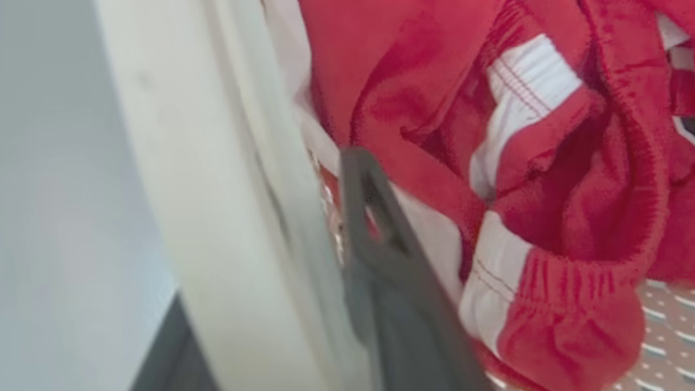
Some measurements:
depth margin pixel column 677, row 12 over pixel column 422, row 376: 129 mm.
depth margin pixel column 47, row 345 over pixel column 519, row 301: 27 mm.
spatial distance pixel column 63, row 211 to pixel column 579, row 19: 177 mm.
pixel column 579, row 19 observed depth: 184 mm.
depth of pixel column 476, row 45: 181 mm.
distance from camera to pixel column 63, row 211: 202 mm.
